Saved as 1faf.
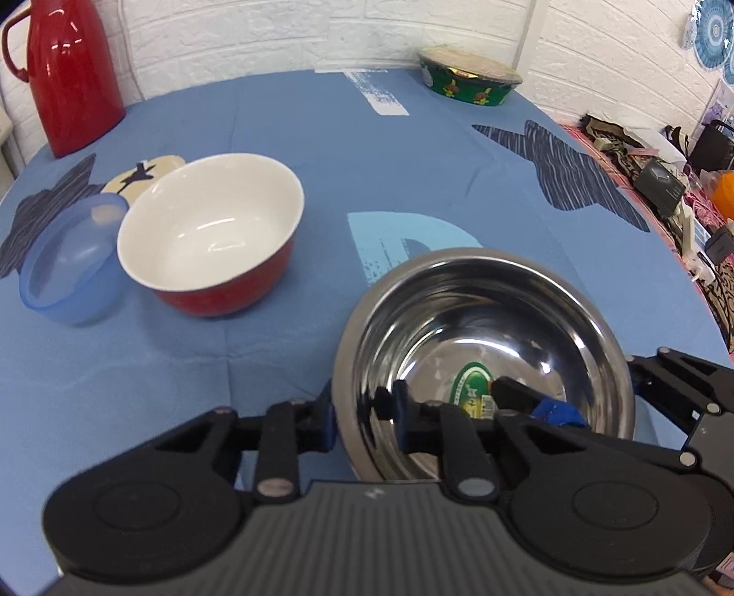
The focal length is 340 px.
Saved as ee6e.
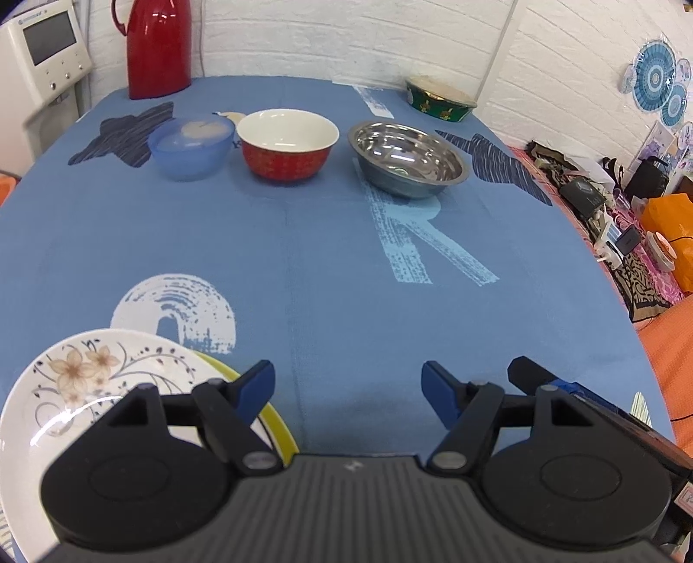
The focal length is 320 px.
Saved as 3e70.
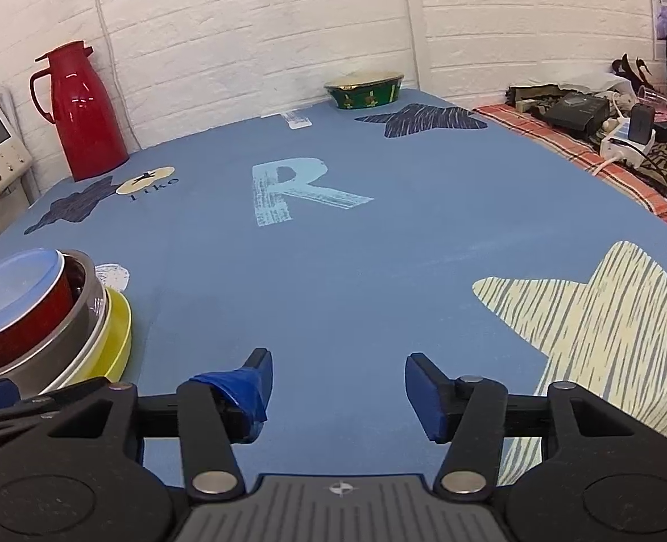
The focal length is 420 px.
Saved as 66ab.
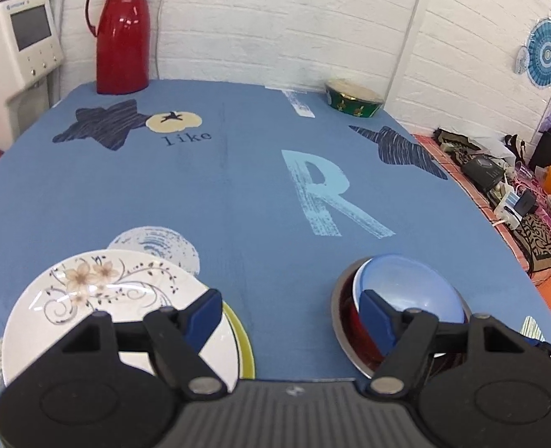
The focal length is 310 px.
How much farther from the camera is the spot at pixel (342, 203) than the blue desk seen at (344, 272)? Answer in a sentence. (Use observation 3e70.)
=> The camera's distance to the spot at pixel (342, 203) is greater than its distance to the blue desk seen at (344, 272) by 102mm.
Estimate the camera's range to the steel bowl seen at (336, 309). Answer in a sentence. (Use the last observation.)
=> From where the picture was taken, the steel bowl seen at (336, 309) is about 237mm away.
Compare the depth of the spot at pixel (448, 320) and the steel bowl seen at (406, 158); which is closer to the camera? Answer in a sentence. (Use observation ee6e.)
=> The spot at pixel (448, 320) and the steel bowl seen at (406, 158) differ in depth, and the closer of them is the spot at pixel (448, 320).
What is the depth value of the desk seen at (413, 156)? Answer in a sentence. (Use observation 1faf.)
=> From the lens, the desk seen at (413, 156) is about 303mm away.
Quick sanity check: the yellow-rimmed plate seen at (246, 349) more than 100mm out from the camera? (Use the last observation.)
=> yep
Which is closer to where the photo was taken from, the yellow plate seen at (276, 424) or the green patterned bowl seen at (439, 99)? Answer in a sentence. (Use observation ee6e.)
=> Measured from the camera, the closer of the yellow plate seen at (276, 424) and the green patterned bowl seen at (439, 99) is the yellow plate.
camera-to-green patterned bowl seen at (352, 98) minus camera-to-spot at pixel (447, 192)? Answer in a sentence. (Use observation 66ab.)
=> How much farther the green patterned bowl seen at (352, 98) is than the spot at pixel (447, 192) from the camera: 173mm.
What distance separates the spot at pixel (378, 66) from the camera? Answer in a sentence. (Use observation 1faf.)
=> Seen from the camera, the spot at pixel (378, 66) lies at a depth of 470mm.
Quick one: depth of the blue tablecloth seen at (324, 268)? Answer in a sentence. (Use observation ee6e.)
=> The z-distance from the camera to the blue tablecloth seen at (324, 268) is 268mm.
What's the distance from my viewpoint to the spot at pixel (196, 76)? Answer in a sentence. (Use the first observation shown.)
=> In camera coordinates, the spot at pixel (196, 76) has a depth of 392mm.
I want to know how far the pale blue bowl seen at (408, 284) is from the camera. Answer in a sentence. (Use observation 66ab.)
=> The range from the camera to the pale blue bowl seen at (408, 284) is 275mm.
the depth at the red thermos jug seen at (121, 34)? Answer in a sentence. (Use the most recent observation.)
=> The distance from the camera to the red thermos jug seen at (121, 34) is 539mm.
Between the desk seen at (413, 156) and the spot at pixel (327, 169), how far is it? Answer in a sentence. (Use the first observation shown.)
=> Between the spot at pixel (327, 169) and the desk seen at (413, 156), the distance is 85mm.
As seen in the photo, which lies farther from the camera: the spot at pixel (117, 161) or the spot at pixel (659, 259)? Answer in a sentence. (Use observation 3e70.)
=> Of the spot at pixel (117, 161) and the spot at pixel (659, 259), the more distant from the viewpoint is the spot at pixel (117, 161).
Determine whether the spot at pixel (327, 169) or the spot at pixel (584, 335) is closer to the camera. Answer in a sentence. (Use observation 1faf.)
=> When the spot at pixel (327, 169) and the spot at pixel (584, 335) are compared by distance to the camera, the closer is the spot at pixel (584, 335).
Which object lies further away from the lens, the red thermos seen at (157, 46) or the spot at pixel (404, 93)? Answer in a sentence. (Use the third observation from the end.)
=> Between the red thermos seen at (157, 46) and the spot at pixel (404, 93), the more distant from the lens is the spot at pixel (404, 93).
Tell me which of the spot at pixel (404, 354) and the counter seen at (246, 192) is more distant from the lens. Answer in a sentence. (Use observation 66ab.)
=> As for the spot at pixel (404, 354) and the counter seen at (246, 192), the farther away is the counter seen at (246, 192).
